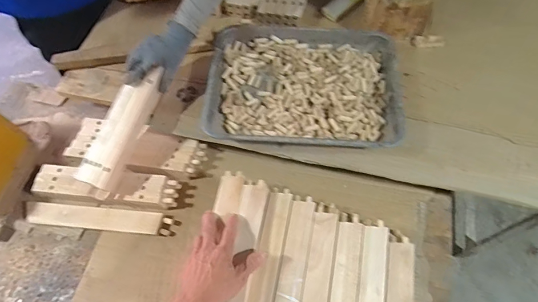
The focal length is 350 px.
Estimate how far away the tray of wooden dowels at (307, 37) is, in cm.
74.9
